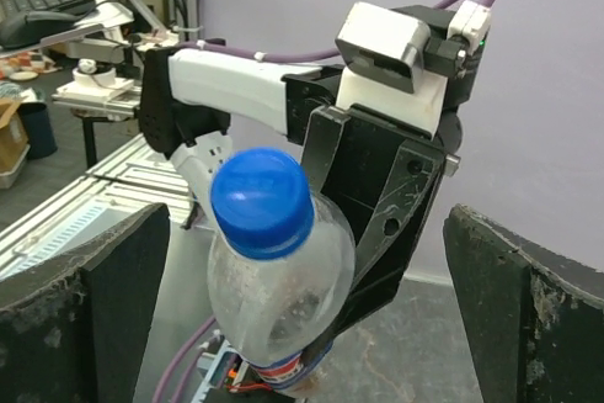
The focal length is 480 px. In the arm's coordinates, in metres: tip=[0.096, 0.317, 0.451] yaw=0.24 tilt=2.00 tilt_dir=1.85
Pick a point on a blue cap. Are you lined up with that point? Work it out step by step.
Blue cap: pixel (261, 202)
Spot straight below the gripper: (305, 215)
Error right in the picture ≈ -0.013 m
Error up in the picture ≈ -0.008 m, after correcting for the viewing angle (in raw pixels, the point is above the landing spot)
Picture right, in the arm's axes = (cos(yaw), sin(yaw)) = (cos(0.24), sin(0.24)) = (0.971, 0.238)
Picture up, in the arm's axes = (-sin(yaw), cos(yaw)) = (-0.238, 0.971)
Move = error right × picture right + error up × picture up = -0.013 × (0.971, 0.238) + (-0.008) × (-0.238, 0.971) = (-0.011, -0.011) m
Goal = tip + move = (0.096, 0.317) + (-0.011, -0.011) = (0.085, 0.306) m
Distance to move = √((-0.011)² + (-0.011)²) = 0.016 m
Lined up (within 0.02 m)? 0.016 < 0.02, so yes
